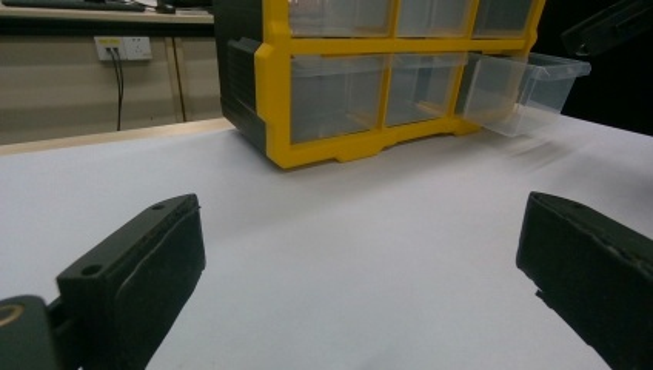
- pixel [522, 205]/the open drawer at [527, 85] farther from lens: the open drawer at [527, 85]
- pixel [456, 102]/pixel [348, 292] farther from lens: pixel [456, 102]
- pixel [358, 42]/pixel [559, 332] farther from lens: pixel [358, 42]
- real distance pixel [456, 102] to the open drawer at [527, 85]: 8.8 centimetres
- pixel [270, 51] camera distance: 26.0 centimetres
